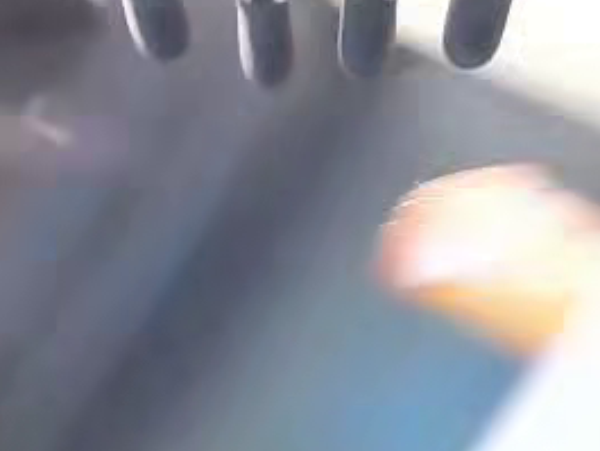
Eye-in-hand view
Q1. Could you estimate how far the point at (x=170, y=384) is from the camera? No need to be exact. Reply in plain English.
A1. It's about 0.92 m away.

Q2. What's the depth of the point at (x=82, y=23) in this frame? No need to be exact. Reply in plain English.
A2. That's 0.08 m.

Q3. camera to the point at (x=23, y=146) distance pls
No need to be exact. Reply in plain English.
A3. Somewhere near 0.09 m.

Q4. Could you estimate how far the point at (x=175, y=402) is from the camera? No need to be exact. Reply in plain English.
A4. That's 0.91 m.

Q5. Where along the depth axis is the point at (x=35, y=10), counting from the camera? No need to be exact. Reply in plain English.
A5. That's 0.07 m.

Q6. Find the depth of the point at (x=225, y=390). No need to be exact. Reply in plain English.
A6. I'd say 0.90 m.

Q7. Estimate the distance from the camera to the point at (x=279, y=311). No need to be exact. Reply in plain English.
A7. Estimated at 0.90 m.

